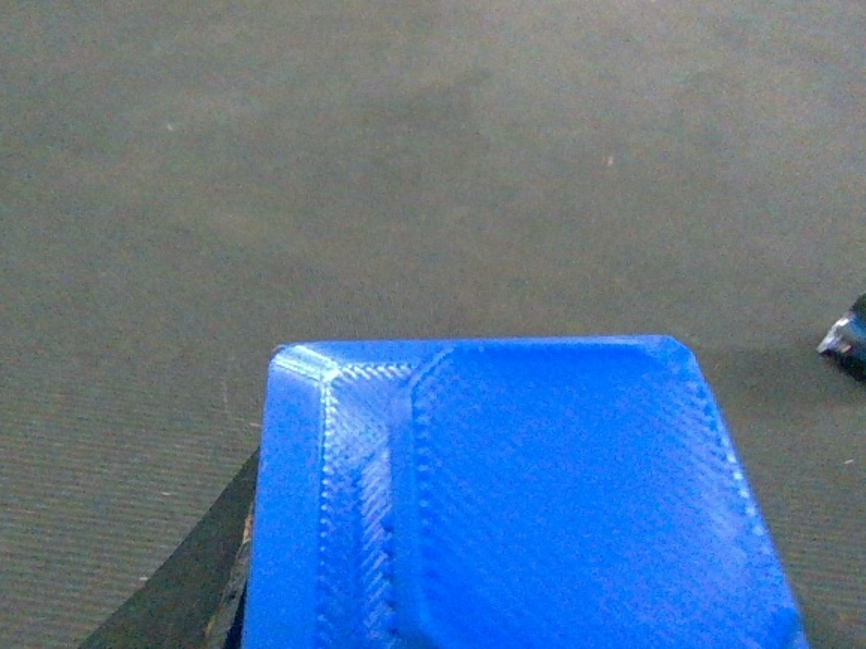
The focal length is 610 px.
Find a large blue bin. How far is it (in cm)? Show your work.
Position in the image: (465, 492)
Edges: (258, 492), (750, 492)
Size in pixels = 750 - 258 = 492 px
Physical size: about 5.0 cm
Depth = focal length * physical size / size in pixels = 610 * 5.0 / 492 = 6.2 cm
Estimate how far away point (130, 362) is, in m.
0.250
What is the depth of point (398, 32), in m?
0.581
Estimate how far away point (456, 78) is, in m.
0.504
